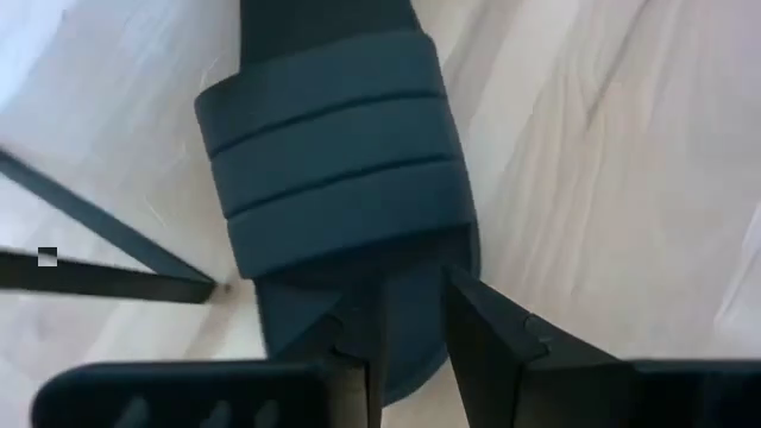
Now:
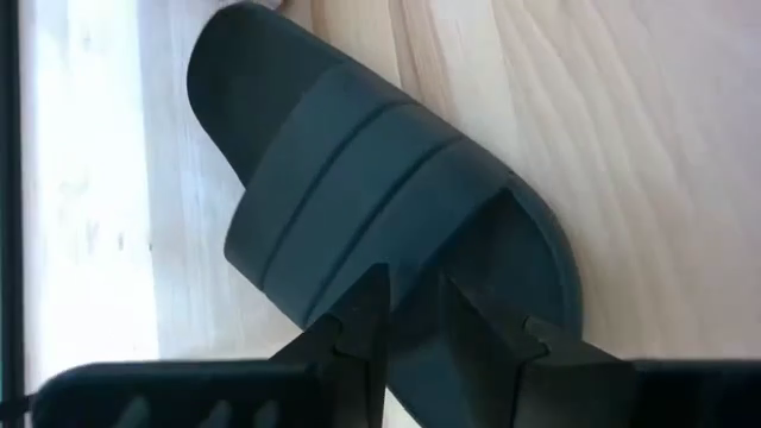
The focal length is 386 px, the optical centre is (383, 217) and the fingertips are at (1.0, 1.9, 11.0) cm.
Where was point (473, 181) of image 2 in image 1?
[451, 203]
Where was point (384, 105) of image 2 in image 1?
[429, 92]
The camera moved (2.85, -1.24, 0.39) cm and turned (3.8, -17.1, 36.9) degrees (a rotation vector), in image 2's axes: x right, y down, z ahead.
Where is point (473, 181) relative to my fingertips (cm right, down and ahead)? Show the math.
Match in image 1: (451, 203)
Lens distortion: small
Corrected for the turn = (451, 203) rotated by (-3.8, 17.1, -36.9) degrees = (554, 147)
Parallax in x = 554 − 473 = 81 px
Pixels from centre = 554 − 383 = 171 px
Depth = (focal length × move right − pixels from centre × move ahead) / parallax = (386 × 2.85 − 171 × 0.39) / 81 = (1100.1 − 66.69) / 81 = 1033.41 / 81 = 12.8 cm
Right of the camera = (x − centre x) × depth / focal length = (473 − 383) × 12.8 / 386 = 3.0 cm
Down from the camera = (y − centre y) × depth / focal length = (181 − 217) × 12.8 / 386 = -1.2 cm
Offset = (right, down, depth) − fingertips = (3.0, -1.2, 12.8) − (1.0, 1.9, 11.0) = (2.0, -3.1, 1.8) cm
Would the fingertips close on that exact spot? no
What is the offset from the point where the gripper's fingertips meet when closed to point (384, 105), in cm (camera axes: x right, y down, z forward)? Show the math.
Match in image 1: (429, 92)
Lens distortion: small
Corrected for the turn = (429, 92) rotated by (-3.8, 17.1, -36.9) degrees = (461, 74)
Parallax in x = 461 − 384 = 77 px
Pixels from centre = 461 − 383 = 78 px
Depth = (focal length × move right − pixels from centre × move ahead) / parallax = (386 × 2.85 − 78 × 0.39) / 77 = (1100.1 − 30.42) / 77 = 1069.68 / 77 = 13.9 cm
Right of the camera = (x − centre x) × depth / focal length = (384 − 383) × 13.9 / 386 = 0.0 cm
Down from the camera = (y − centre y) × depth / focal length = (105 − 217) × 13.9 / 386 = -4.0 cm
Offset = (right, down, depth) − fingertips = (0.0, -4.0, 13.9) − (1.0, 1.9, 11.0) = (-1.0, -5.9, 2.9) cm
Would the fingertips close on that exact spot? no
